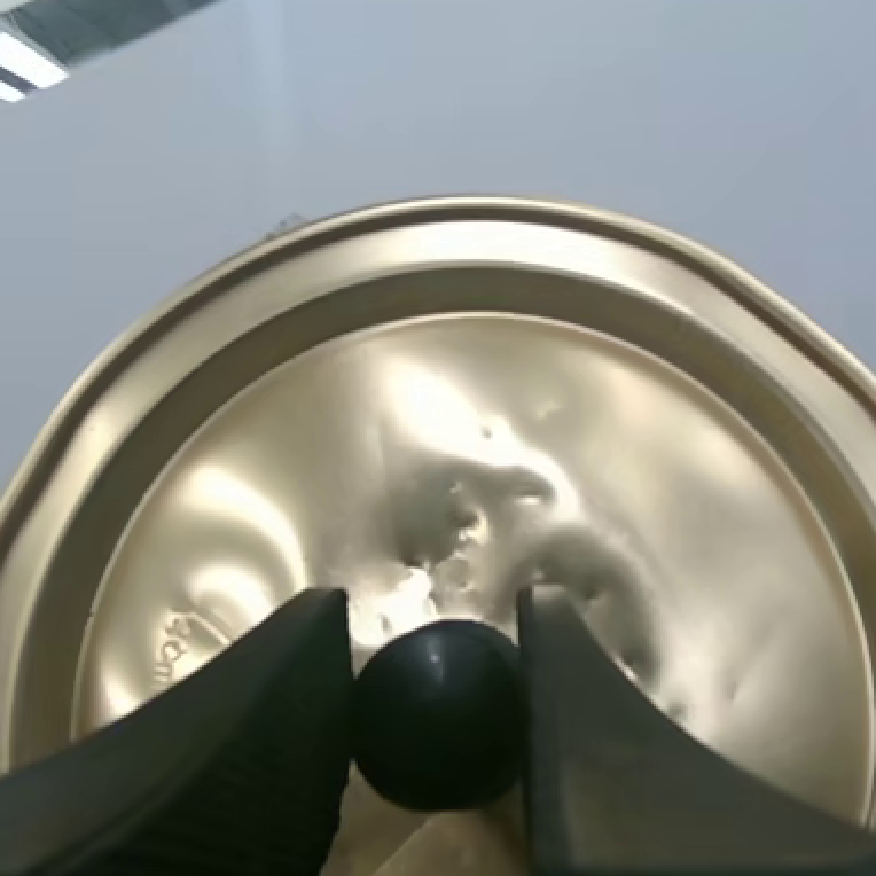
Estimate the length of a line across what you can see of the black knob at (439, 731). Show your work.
Physical size ≈ 2.5 cm
Edge pixels: (434, 625), (444, 808)
Size in pixels = √((444 - 434)² + (808 - 625)²) = 183 px
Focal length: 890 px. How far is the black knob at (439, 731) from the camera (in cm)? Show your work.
Distance from the camera = focal length · physical size / size in pixels = 890 · 2.5 / 183 = 12.2 cm
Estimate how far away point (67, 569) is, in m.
0.143
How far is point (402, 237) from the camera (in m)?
0.146
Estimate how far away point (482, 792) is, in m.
0.119
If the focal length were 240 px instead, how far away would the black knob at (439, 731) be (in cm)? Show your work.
Distance from the camera = focal length · physical size / size in pixels = 240 · 2.5 / 183 = 3.3 cm
